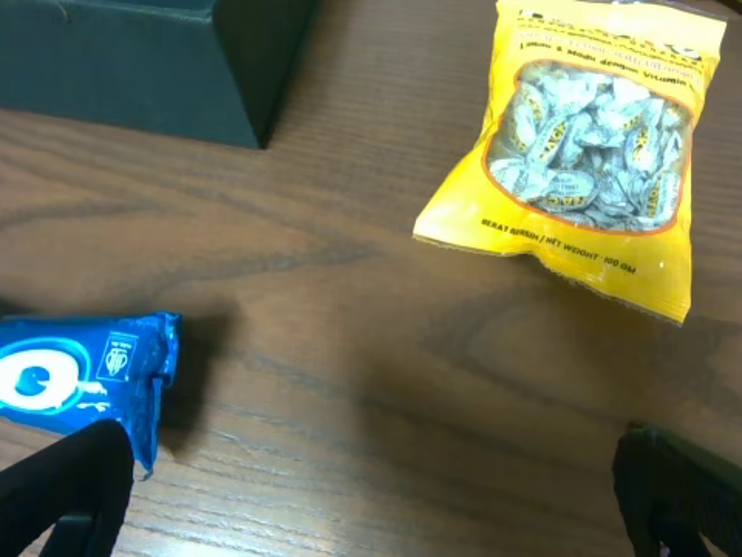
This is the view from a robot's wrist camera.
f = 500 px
<question>If the picture loses rows of pixels from its bottom, does the yellow packet seen at (565, 191) outlast the Oreo packet seen at (59, 373)?</question>
<answer>Yes.</answer>
<question>With respect to the yellow packet seen at (565, 191), does a rightward slide of the gripper in the camera image move it toward it or away from it?</question>
<answer>Toward it.</answer>
<question>If the robot shifts sideways to the camera's right, does it go away from or toward the Oreo packet seen at (59, 373)?</question>
<answer>Away from.</answer>
<question>Suppose the yellow packet seen at (565, 191) is slid to the left in the camera's view while the gripper stays still. Relative to the gripper, is the yellow packet seen at (565, 191) moving toward it or away from it?</question>
<answer>Toward it.</answer>
